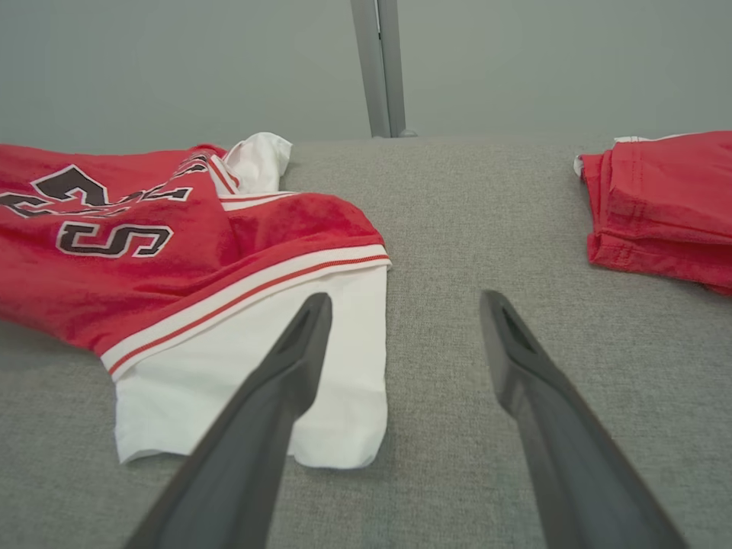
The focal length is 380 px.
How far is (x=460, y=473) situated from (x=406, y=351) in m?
0.06

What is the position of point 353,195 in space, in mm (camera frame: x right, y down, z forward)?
(-10, -62, 299)

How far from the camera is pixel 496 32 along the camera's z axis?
0.57 metres

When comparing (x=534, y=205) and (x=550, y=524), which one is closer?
(x=550, y=524)

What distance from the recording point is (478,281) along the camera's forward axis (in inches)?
8.34

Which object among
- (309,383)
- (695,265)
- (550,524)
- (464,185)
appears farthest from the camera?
(464,185)

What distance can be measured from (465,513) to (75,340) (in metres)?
0.21

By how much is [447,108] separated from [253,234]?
0.56m

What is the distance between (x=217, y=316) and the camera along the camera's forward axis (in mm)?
206

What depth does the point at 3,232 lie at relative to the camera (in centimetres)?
23.9

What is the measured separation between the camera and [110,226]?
0.764 ft

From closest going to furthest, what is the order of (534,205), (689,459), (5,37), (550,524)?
1. (550,524)
2. (689,459)
3. (534,205)
4. (5,37)

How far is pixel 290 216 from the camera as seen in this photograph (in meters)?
0.23

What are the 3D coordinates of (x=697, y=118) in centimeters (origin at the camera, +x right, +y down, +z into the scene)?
(57.7, -27.3, 59.8)

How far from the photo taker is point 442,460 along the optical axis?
15.0 cm

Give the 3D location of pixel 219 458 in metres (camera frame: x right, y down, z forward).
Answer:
(-0.024, 0.030, 0.062)

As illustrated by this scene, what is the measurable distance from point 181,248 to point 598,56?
2.222 feet

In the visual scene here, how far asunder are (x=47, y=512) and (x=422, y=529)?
0.16 meters

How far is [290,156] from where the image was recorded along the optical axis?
0.38 metres

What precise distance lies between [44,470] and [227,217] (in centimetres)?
15.3

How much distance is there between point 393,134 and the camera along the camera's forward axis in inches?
28.29

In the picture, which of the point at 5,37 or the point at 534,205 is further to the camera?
the point at 5,37

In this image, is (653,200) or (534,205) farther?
(534,205)
